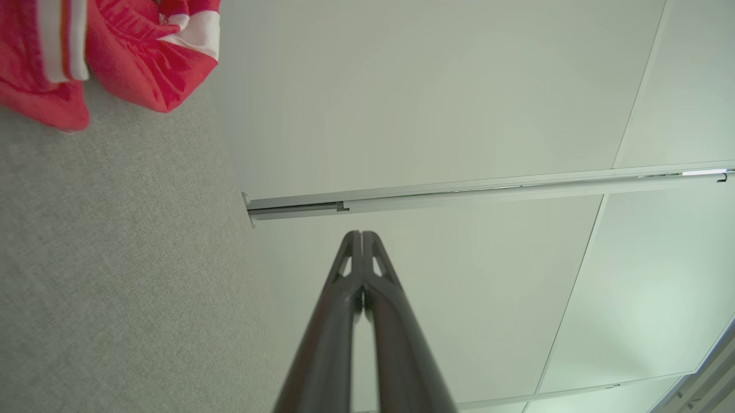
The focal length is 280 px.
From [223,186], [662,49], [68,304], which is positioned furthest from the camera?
[662,49]

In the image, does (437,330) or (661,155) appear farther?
(437,330)

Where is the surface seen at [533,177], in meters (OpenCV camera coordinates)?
(0.456, -0.113, 0.789)

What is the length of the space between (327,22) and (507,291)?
0.968 meters

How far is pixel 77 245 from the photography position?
0.479 ft

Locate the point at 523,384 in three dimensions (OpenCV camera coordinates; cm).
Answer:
(69.2, 75.9, 125.4)

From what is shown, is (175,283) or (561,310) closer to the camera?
(175,283)

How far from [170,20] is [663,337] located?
1.889m

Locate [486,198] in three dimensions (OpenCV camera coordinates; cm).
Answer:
(33.1, -5.4, 80.9)

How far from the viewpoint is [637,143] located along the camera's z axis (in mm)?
755

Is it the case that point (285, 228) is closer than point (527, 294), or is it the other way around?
point (285, 228)

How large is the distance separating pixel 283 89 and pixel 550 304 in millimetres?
1134

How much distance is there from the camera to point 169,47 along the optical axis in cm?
20.0

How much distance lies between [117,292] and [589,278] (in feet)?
4.120

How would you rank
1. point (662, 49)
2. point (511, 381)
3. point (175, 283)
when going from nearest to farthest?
point (175, 283) → point (662, 49) → point (511, 381)

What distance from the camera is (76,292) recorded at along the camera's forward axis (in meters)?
0.143

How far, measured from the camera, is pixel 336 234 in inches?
32.57

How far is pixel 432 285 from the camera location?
3.100 ft

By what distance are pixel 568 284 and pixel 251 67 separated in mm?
1186

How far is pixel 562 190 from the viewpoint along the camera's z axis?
0.809 meters

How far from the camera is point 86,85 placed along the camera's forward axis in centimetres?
15.9

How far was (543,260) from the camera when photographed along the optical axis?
0.932 metres

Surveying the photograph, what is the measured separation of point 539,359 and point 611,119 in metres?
0.985
